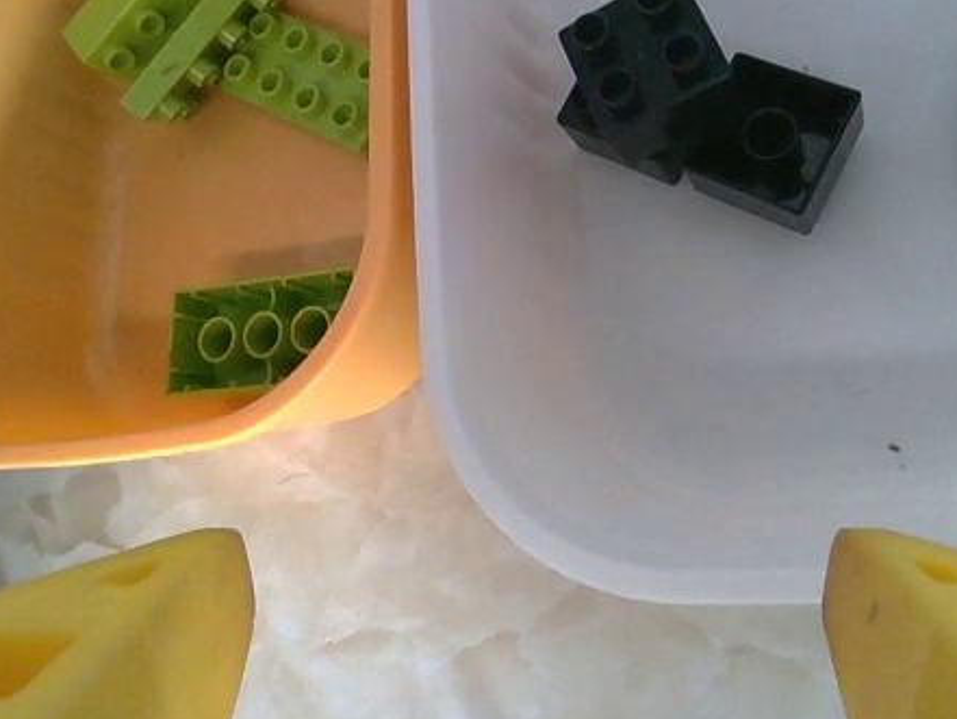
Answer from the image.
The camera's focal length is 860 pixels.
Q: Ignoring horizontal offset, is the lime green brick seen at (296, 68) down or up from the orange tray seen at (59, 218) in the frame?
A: up
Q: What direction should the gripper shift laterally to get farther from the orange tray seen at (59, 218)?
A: right
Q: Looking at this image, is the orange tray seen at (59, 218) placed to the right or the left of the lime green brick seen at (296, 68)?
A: left
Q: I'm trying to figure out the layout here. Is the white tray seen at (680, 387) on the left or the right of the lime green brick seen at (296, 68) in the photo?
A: right
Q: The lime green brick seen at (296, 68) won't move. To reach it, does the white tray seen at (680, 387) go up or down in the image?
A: up
